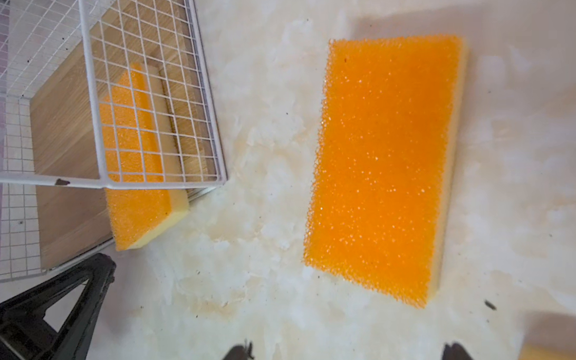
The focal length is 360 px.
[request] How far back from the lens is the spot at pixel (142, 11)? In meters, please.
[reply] approx. 0.316 meters
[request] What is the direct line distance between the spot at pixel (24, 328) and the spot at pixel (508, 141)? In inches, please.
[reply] approx. 12.8 inches
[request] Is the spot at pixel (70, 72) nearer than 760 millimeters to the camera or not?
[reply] yes
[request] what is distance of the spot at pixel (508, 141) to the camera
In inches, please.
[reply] approx. 5.8 inches
